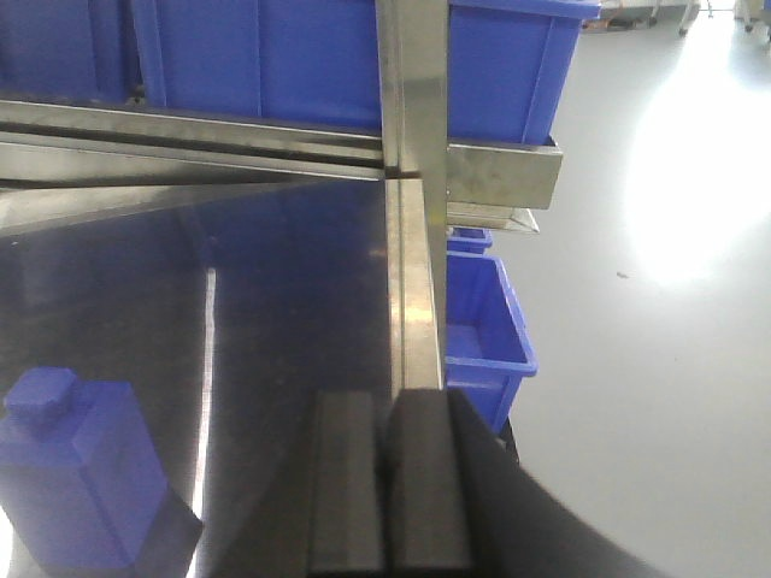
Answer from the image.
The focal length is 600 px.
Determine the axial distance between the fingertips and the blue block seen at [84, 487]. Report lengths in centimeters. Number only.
7.5
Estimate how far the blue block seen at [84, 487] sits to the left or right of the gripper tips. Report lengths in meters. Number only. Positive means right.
-0.107
